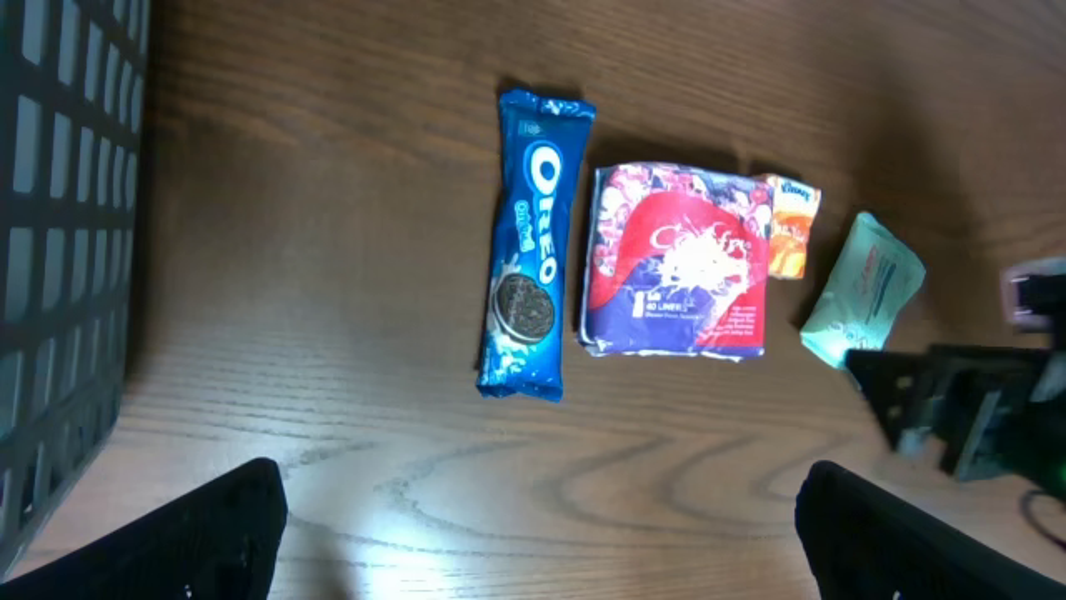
**Need the green packet's length.**
12.2 cm.

